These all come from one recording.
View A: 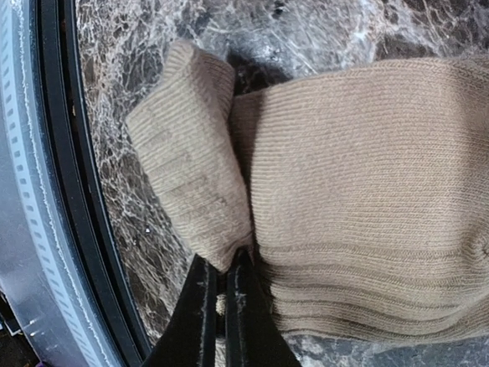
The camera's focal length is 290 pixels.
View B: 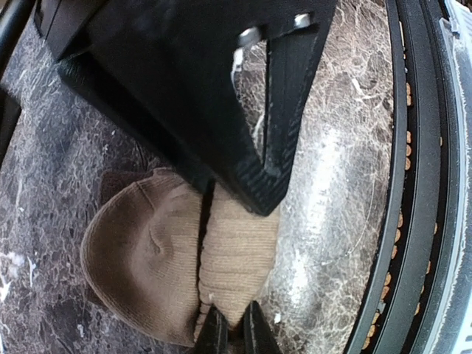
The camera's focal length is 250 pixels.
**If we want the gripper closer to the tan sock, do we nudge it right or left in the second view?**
left

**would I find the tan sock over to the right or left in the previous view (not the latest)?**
right

